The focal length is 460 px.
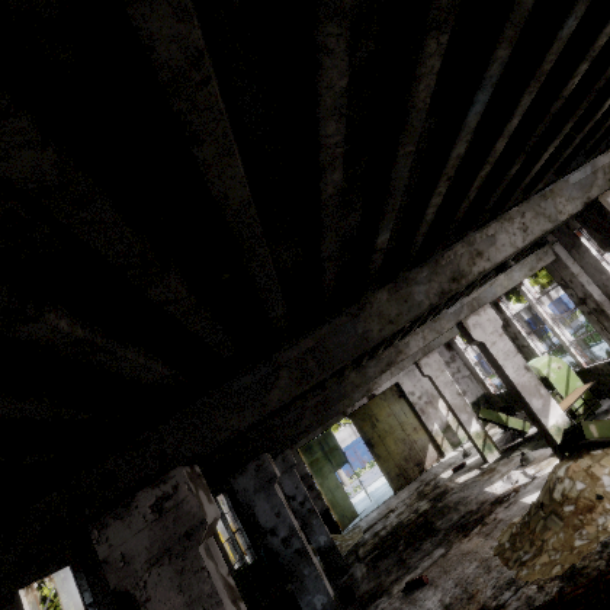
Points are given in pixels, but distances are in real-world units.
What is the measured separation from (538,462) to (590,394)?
105 inches

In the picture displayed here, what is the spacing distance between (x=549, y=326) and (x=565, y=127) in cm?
1127

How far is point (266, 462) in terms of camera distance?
33.4 feet

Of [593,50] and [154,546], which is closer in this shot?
[593,50]

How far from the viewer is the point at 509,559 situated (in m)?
8.55

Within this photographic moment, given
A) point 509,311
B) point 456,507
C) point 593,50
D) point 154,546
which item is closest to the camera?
point 593,50

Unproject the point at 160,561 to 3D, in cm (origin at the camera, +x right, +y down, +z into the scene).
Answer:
(-112, 204, 427)

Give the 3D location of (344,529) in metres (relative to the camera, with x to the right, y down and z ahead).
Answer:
(1.94, 9.51, 21.48)

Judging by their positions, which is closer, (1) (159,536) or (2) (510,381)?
(1) (159,536)

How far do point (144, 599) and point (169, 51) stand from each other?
4.28 m

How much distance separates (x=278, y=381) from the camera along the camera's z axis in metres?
4.66

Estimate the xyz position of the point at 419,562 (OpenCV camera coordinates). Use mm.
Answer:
(2799, 5993, 11623)

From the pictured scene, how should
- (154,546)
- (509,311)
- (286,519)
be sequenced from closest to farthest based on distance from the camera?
(154,546), (286,519), (509,311)

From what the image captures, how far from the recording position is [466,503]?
13209 mm

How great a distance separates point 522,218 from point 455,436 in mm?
18704

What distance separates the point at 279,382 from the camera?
4.66m

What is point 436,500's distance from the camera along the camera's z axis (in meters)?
15.7

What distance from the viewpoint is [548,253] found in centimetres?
1108

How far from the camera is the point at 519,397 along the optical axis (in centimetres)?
1042

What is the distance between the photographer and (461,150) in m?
3.04

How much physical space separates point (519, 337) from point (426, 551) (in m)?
7.66

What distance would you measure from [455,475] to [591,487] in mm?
9567

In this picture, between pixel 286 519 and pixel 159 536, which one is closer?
pixel 159 536
